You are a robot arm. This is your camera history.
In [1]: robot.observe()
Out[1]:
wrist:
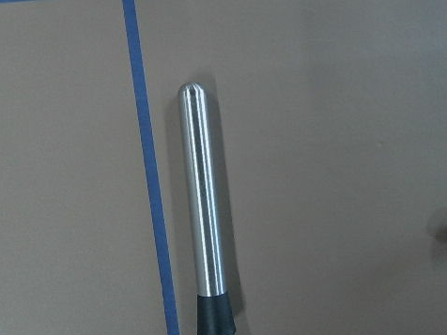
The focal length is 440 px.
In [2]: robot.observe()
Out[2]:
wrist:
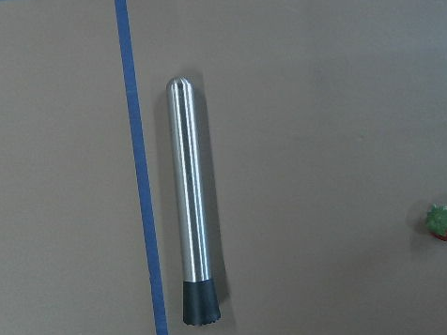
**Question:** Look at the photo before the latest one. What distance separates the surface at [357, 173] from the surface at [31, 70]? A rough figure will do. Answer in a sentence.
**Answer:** Between the surface at [357, 173] and the surface at [31, 70], the distance is 0.29 m.

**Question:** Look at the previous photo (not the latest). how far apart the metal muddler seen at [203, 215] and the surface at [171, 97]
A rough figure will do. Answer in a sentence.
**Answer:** The distance from the metal muddler seen at [203, 215] to the surface at [171, 97] is 0.10 m.

